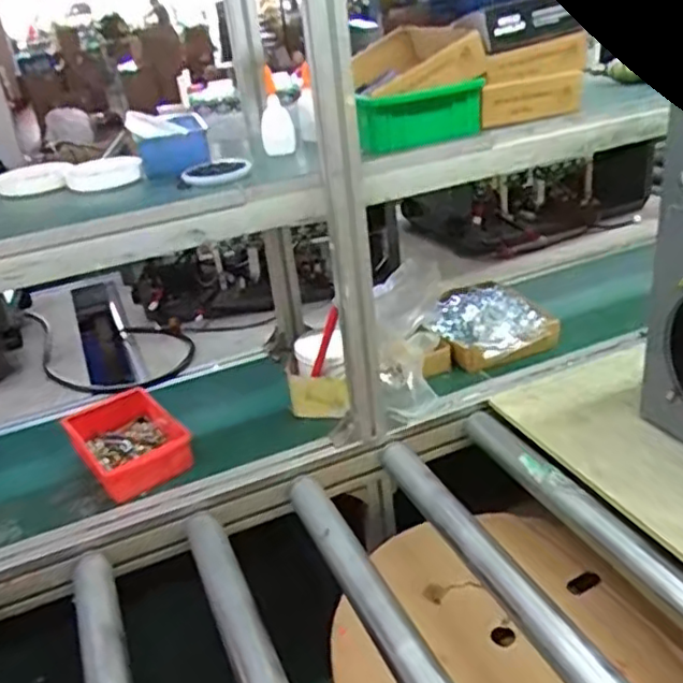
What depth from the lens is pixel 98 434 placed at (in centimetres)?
110.8

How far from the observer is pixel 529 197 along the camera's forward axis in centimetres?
165.1

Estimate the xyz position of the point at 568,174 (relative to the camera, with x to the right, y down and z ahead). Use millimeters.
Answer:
(565, -415, 1732)

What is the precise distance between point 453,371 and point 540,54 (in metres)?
0.50

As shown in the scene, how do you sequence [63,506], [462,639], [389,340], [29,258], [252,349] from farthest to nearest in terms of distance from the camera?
[252,349] → [389,340] → [63,506] → [462,639] → [29,258]

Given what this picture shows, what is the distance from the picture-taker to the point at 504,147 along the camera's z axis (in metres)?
0.94

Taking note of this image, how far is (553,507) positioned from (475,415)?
21.1 centimetres

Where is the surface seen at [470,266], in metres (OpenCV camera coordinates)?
(0.279, -0.161, 1.502)

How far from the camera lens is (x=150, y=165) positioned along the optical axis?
3.045 ft

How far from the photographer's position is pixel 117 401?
1122 millimetres

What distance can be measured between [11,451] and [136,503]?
320 millimetres

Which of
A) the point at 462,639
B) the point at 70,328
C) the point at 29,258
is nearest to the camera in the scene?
the point at 29,258

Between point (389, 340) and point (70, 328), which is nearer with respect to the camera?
point (389, 340)

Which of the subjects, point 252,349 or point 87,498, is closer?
point 87,498

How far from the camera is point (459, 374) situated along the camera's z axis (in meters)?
1.17

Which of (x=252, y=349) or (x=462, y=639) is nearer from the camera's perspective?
(x=462, y=639)

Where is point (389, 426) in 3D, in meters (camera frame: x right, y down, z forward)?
(0.072, 0.129, 1.048)

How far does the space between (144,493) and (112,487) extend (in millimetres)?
47

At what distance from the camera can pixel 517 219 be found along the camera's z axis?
1.62 m

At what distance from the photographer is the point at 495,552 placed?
2.658 feet

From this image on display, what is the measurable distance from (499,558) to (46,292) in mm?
1304

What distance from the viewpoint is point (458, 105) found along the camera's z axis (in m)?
0.92

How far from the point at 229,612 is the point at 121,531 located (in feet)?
0.77
